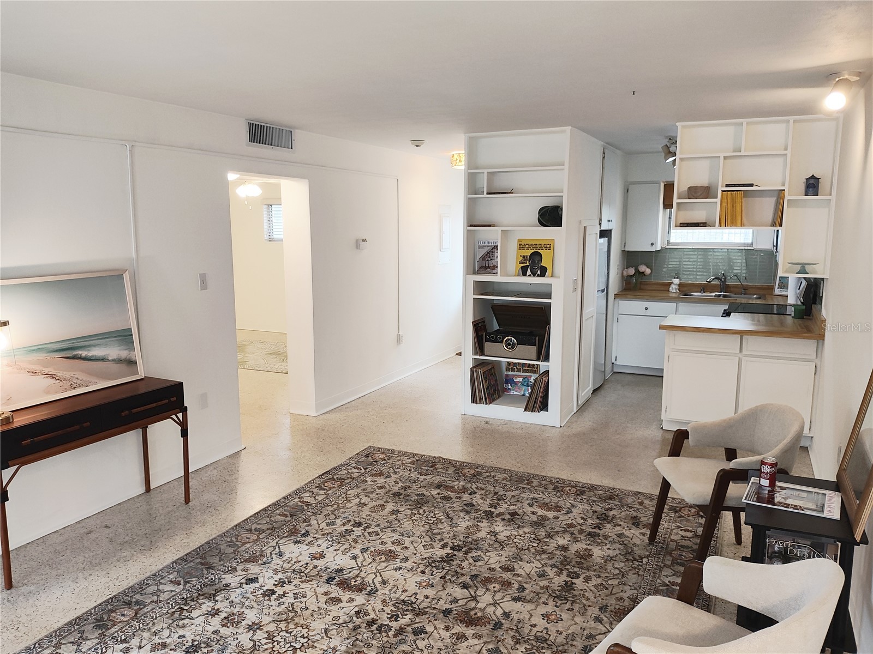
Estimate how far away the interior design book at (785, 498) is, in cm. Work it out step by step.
Edge pixels: (745, 489), (840, 506)
Actual size ≈ 35.8 cm
Size in pixels = sqrt((840 - 745)^2 + (506 - 489)^2) = 97 px
Focal length ≈ 630 px
Depth = focal length * actual size / size in pixels = 630 * 35.8 / 97 = 232.5 cm
